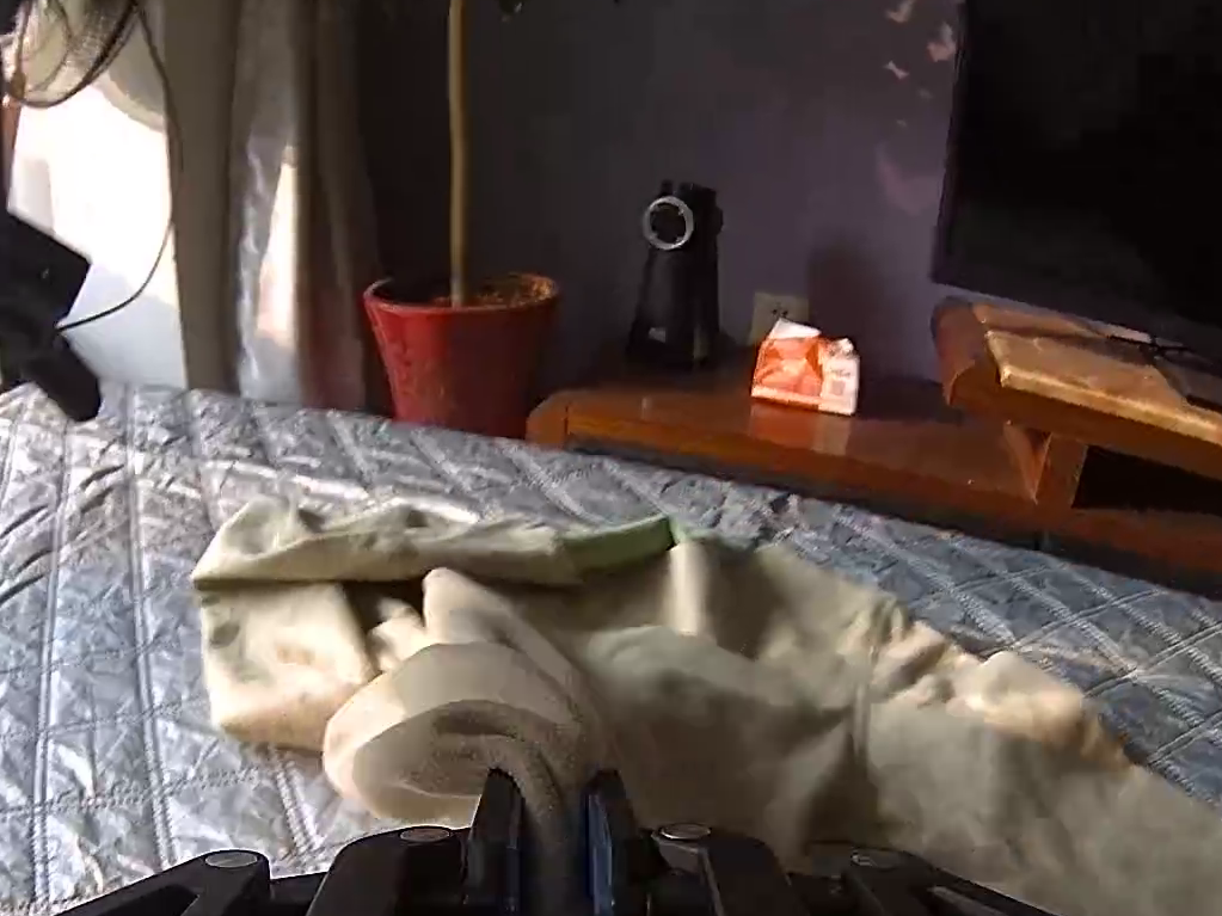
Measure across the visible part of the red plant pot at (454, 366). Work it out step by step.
Actual size ≈ 19.9 cm
Opposite edges: (376, 335), (537, 358)
Size in pixels = √((537 − 376)² + (358 − 335)²) = 163 px
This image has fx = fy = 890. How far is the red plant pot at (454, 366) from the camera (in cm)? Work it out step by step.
Depth = focal length × actual size / size in pixels = 890 × 19.9 / 163 = 108.7 cm
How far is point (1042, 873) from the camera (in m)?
0.27
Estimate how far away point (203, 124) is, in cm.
101.2
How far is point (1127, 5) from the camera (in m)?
0.68
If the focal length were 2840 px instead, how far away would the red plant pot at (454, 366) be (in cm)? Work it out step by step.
Depth = focal length × actual size / size in pixels = 2840 × 19.9 / 163 = 346.7 cm
